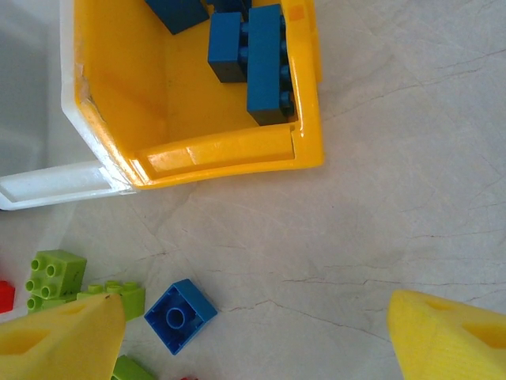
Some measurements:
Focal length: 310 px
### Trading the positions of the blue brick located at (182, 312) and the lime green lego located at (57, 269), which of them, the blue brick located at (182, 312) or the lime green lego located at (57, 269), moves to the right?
The lime green lego

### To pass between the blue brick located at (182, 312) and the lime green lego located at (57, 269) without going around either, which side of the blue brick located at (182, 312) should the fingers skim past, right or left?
Left

